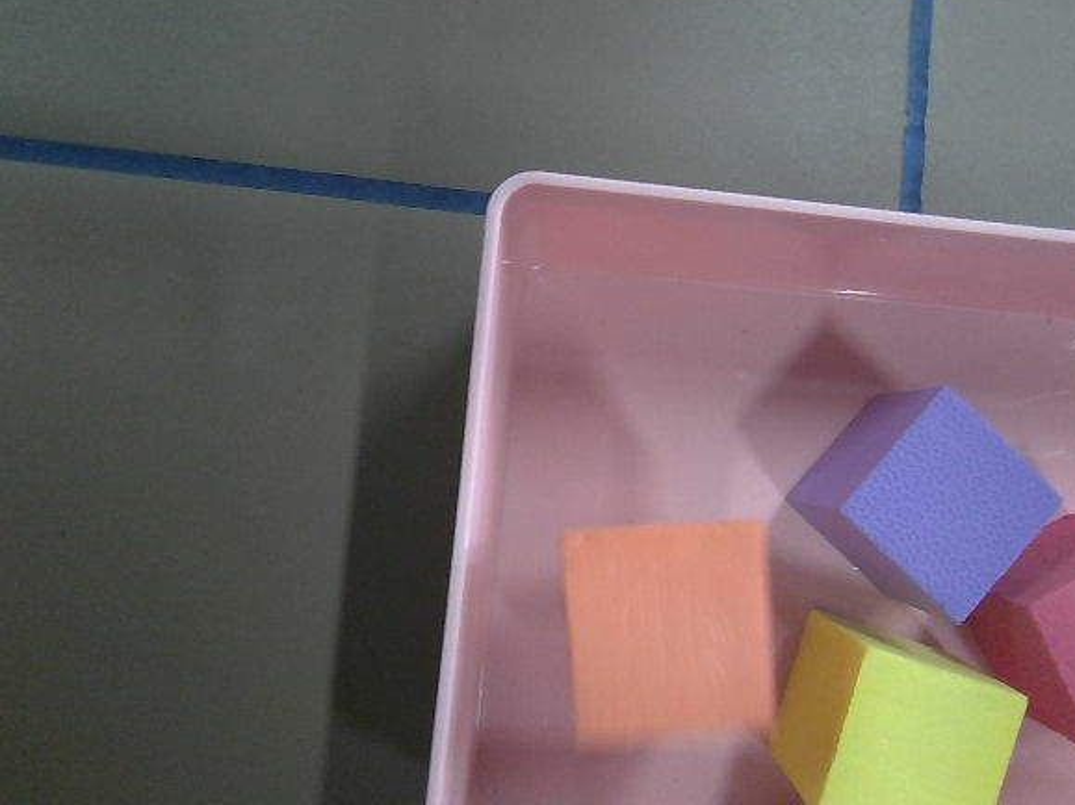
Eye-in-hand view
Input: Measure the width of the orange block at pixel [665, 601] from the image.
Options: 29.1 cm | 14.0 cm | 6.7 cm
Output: 6.7 cm
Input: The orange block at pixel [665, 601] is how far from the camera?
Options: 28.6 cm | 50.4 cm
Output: 28.6 cm
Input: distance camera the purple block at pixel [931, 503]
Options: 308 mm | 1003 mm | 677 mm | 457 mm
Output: 308 mm
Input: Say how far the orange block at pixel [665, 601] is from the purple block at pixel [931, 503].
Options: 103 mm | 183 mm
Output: 103 mm
